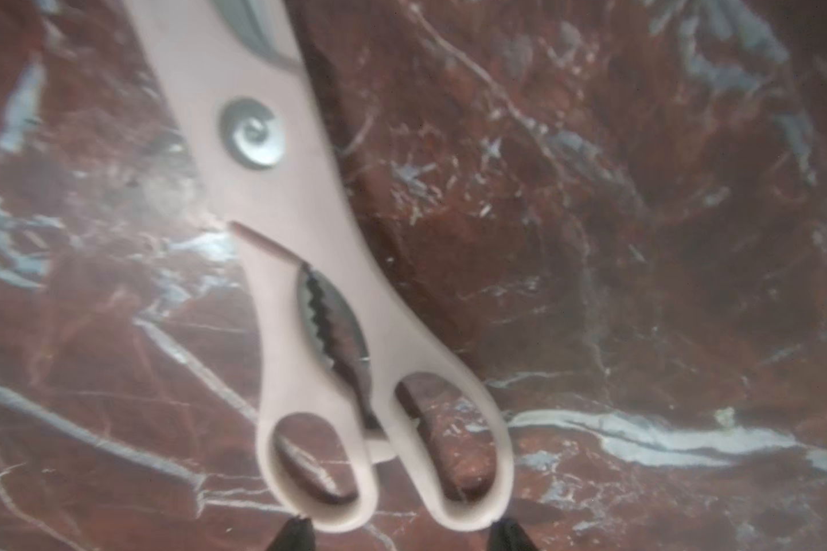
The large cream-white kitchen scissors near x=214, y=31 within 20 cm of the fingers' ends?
Yes
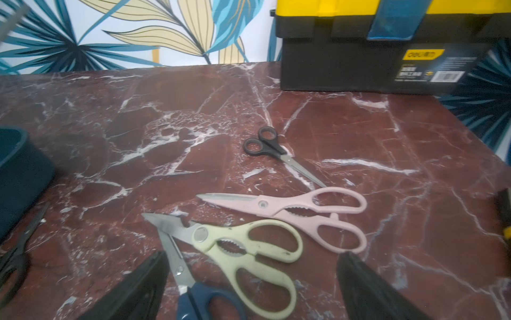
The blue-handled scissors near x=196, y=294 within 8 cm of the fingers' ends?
No
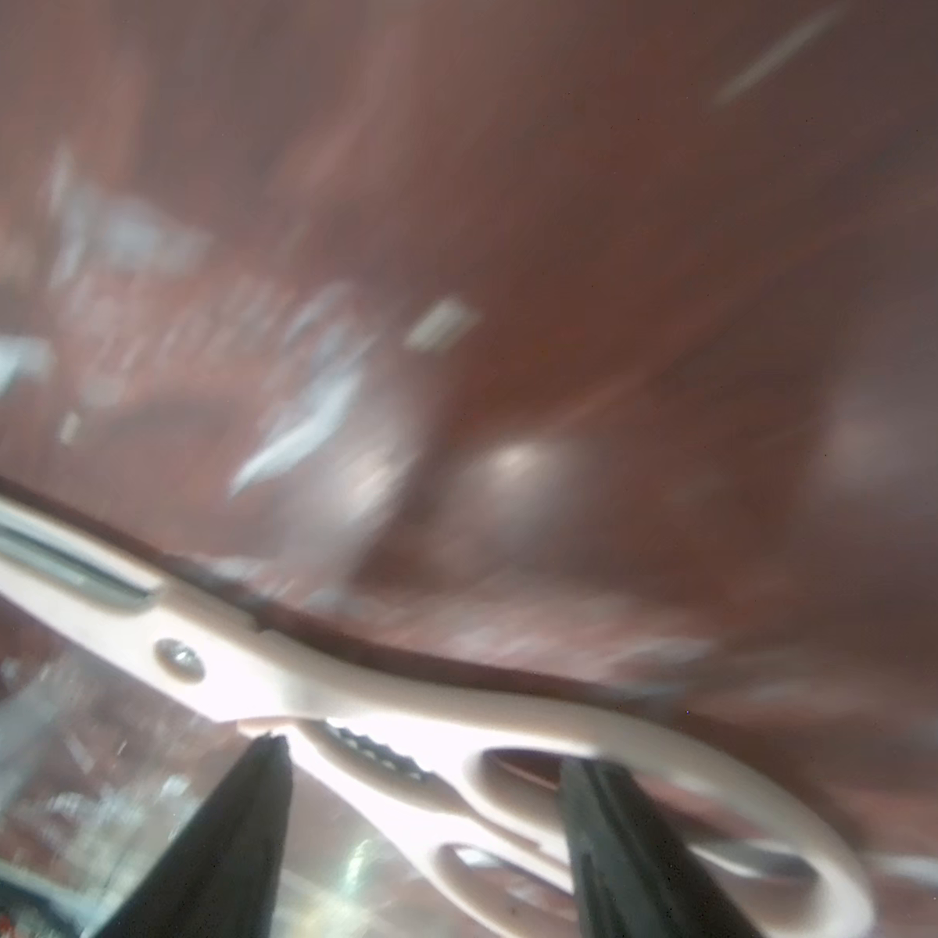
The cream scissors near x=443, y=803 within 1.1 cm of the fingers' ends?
No
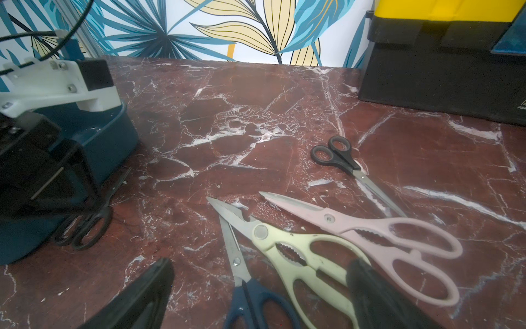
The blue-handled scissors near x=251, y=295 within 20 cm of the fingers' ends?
Yes
